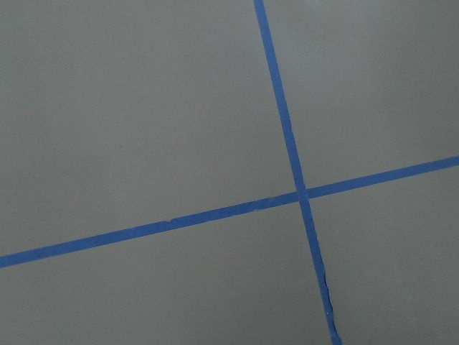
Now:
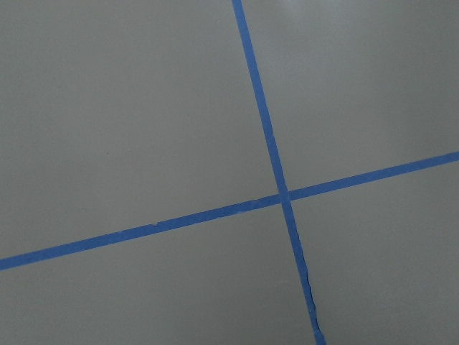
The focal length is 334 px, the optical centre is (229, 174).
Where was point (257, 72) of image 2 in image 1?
[276, 65]
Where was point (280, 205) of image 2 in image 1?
[297, 203]
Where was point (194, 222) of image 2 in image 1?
[209, 219]
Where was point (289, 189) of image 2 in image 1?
[307, 187]
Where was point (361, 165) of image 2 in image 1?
[382, 163]
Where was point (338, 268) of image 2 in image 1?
[357, 269]
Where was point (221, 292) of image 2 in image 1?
[236, 292]
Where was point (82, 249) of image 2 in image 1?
[94, 245]
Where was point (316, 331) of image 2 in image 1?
[333, 334]
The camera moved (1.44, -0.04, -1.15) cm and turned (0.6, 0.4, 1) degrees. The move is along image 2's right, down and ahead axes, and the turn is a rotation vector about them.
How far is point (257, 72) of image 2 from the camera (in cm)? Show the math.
Same point in image 1: (276, 65)
Lens distortion: small
Without the rotation = (276, 65) rotated by (-0.6, -0.4, -1) degrees = (272, 68)
Shift in x = 272 - 257 = 15 px
Pixels from centre = 272 - 229 = 43 px
Depth = (focal length * move right - pixels from centre * move ahead) / shift = (334 * 1.44 - 43 * (-1.15)) / 15 = (480.96 - (-49.45)) / 15 = 530.41 / 15 = 35.4 cm
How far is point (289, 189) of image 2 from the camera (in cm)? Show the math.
Same point in image 1: (307, 187)
Lens distortion: small
Without the rotation = (307, 187) rotated by (-0.6, -0.4, -1) degrees = (305, 189)
Shift in x = 305 - 289 = 16 px
Pixels from centre = 305 - 229 = 76 px
Depth = (focal length * move right - pixels from centre * move ahead) / shift = (334 * 1.44 - 76 * (-1.15)) / 16 = (480.96 - (-87.4)) / 16 = 568.36 / 16 = 35.5 cm
